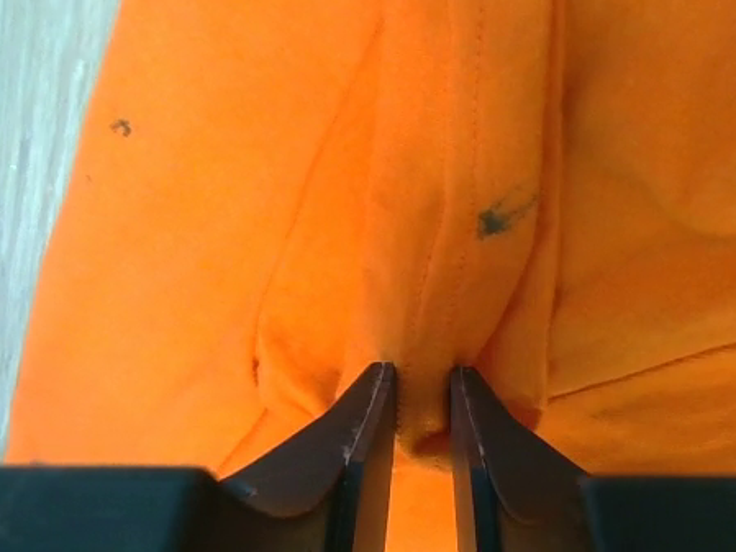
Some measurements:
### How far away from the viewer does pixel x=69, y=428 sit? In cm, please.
approx. 33.7 centimeters

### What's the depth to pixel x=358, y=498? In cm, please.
approx. 8.1 centimeters

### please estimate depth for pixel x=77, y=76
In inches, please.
approx. 8.9 inches

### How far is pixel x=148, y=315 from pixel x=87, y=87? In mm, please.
approx. 79 millimeters

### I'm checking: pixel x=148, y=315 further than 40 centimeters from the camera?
no

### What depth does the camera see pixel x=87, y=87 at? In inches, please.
approx. 8.9 inches

